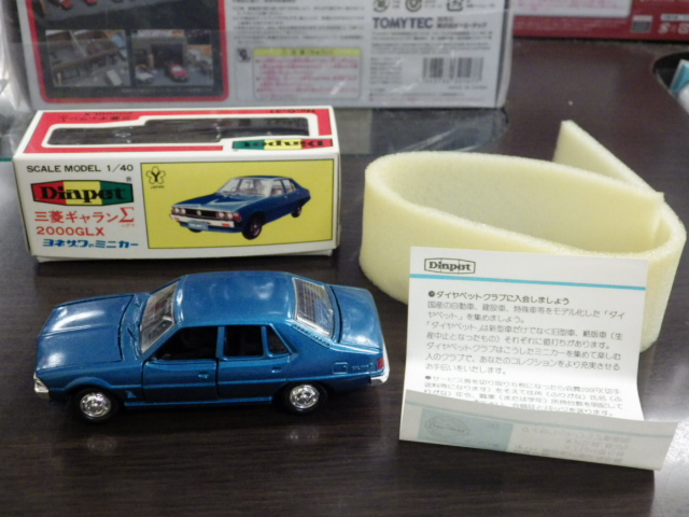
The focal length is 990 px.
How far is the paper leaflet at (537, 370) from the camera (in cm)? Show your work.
Opposite edges: (399, 428), (676, 426)
Real size ~ 8.5 cm
Size in pixels = sqrt((676 - 399)**2 + (428 - 426)**2) = 277 px
Distance = focal length * real size / size in pixels = 990 * 8.5 / 277 = 30.4 cm
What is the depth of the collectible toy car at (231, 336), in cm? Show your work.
Opposite edges: (37, 352), (384, 336)
Real size ~ 11.0 cm
Size in pixels = sqrt((384 - 37)**2 + (352 - 336)**2) = 347 px
Distance = focal length * real size / size in pixels = 990 * 11.0 / 347 = 31.4 cm
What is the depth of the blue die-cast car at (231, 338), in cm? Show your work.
Opposite edges: (37, 352), (383, 338)
Real size ~ 11.0 cm
Size in pixels = sqrt((383 - 37)**2 + (352 - 338)**2) = 346 px
Distance = focal length * real size / size in pixels = 990 * 11.0 / 346 = 31.5 cm
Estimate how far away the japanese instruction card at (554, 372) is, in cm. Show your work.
Opposite edges: (400, 423), (677, 423)
Real size ~ 8.5 cm
Size in pixels = 677 - 400 = 277 px
Distance = focal length * real size / size in pixels = 990 * 8.5 / 277 = 30.4 cm
